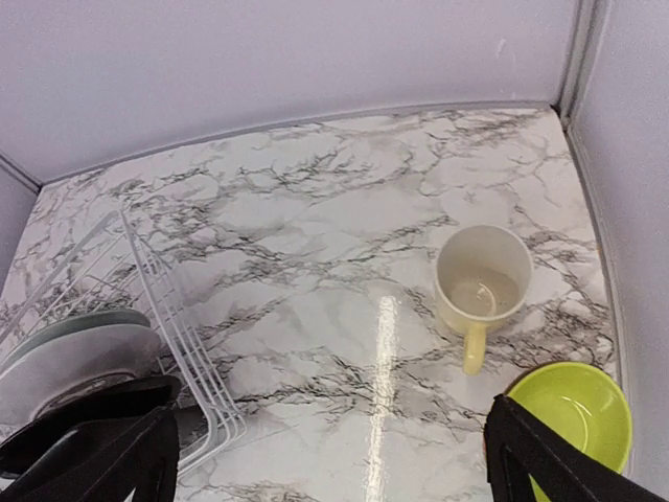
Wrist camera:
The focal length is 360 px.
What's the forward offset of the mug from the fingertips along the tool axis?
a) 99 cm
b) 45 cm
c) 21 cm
c
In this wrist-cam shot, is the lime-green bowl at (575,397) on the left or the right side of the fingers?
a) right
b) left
a
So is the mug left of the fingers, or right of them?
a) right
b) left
a
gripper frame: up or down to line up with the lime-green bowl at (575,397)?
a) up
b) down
b
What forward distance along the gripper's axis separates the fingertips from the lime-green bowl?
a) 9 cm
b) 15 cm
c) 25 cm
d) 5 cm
a
